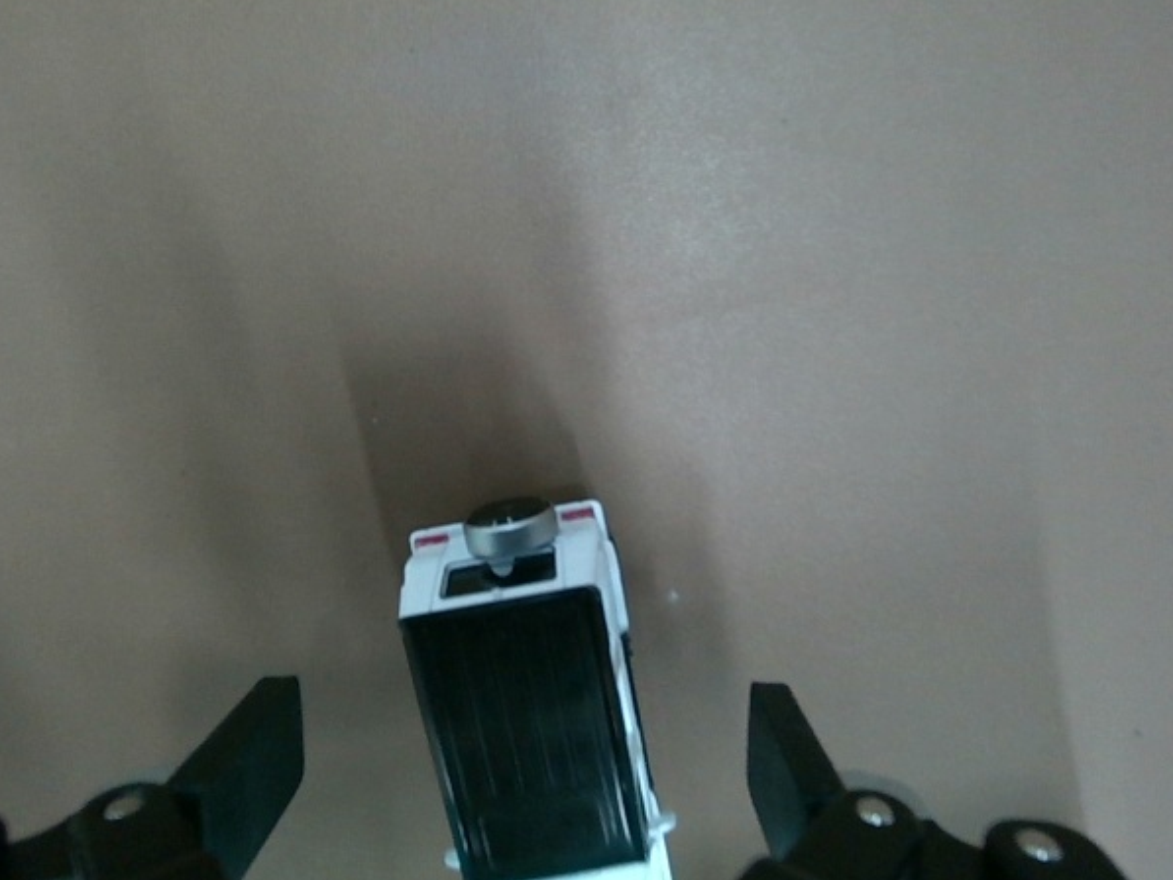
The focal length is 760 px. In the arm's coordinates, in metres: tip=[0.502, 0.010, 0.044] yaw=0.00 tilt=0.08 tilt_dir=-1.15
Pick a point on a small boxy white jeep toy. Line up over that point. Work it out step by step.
Small boxy white jeep toy: pixel (527, 727)
Where the gripper would land: (532, 701)
Error right in the picture ≈ -0.001 m
Error up in the picture ≈ -0.003 m
Picture right, in the arm's axes = (cos(yaw), sin(yaw)) = (cos(0.00), sin(0.00)) = (1.000, 0.000)
Picture up, in the arm's axes = (-sin(yaw), cos(yaw)) = (0.000, 1.000)
Move = error right × picture right + error up × picture up = -0.001 × (1.000, 0.000) + (-0.003) × (0.000, 1.000) = (-0.001, -0.003) m
New position = tip + move = (0.502, 0.010) + (-0.001, -0.003) = (0.501, 0.007) m
Distance to move = √((-0.001)² + (-0.003)²) = 0.003 m
Lined up already (within 0.02 m)? 0.003 < 0.02, so yes
